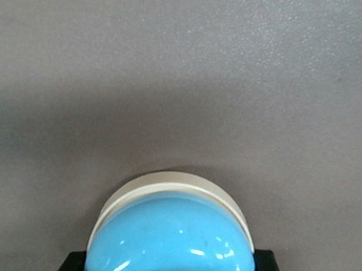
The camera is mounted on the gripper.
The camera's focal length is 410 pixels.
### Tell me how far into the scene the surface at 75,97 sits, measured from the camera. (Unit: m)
The surface at 75,97 sits about 0.155 m away.

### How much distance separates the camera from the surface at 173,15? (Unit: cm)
That's 15.1 cm.

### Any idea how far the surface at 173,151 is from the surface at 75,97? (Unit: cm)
Close to 4.2 cm.

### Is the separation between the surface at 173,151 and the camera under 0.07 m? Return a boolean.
False

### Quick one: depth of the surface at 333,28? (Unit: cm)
It's 15.3 cm away.

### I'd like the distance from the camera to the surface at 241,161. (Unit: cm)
Looks like 16.0 cm.

